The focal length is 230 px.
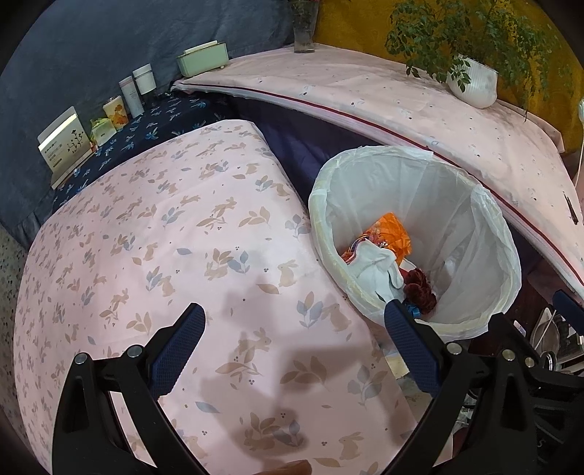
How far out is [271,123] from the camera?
671 millimetres

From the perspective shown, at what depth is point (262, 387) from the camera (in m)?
0.141

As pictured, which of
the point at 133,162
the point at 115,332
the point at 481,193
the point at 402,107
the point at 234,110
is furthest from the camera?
the point at 234,110

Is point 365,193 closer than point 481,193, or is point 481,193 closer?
point 481,193

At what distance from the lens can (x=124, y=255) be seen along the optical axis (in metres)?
0.223

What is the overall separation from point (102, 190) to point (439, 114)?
2.224 feet

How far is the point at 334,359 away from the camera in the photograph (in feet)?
0.490

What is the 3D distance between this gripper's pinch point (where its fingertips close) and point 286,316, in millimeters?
52

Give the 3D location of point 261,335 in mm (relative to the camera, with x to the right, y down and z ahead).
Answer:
(-25, 78, 166)

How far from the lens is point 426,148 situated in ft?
0.852

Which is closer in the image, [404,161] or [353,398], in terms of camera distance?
[353,398]

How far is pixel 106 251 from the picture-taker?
23.0 cm

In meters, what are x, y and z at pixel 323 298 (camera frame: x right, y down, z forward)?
(0.025, 0.050, 0.177)

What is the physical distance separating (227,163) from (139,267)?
0.183 m

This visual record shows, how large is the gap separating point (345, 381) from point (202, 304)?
0.136m

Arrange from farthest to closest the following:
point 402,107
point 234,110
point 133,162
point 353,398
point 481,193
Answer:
point 234,110 > point 133,162 > point 402,107 > point 481,193 > point 353,398

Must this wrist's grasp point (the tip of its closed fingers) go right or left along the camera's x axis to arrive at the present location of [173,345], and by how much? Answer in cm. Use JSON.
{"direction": "left", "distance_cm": 4.6}

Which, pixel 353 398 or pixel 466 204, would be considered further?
pixel 466 204

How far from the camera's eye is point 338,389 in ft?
0.444

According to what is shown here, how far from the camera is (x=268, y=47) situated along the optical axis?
2.761 feet

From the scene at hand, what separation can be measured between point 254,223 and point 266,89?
0.354 meters

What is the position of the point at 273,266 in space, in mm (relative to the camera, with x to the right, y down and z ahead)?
(-18, 26, 200)

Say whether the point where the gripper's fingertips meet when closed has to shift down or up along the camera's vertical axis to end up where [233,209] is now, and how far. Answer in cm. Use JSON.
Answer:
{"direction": "up", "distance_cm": 6.7}

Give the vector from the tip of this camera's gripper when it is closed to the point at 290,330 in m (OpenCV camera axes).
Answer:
(-0.001, 0.038, 0.036)

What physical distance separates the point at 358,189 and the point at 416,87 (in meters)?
0.407

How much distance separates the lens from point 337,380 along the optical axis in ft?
0.458

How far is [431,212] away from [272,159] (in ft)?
0.846
